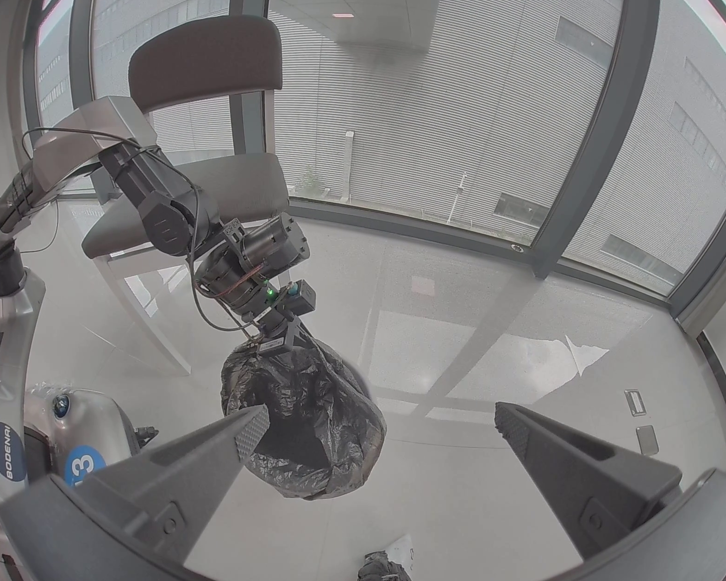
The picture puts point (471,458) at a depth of 18.9 inches.
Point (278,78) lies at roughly 18.5 inches from the camera.
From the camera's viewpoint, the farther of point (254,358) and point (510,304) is point (510,304).
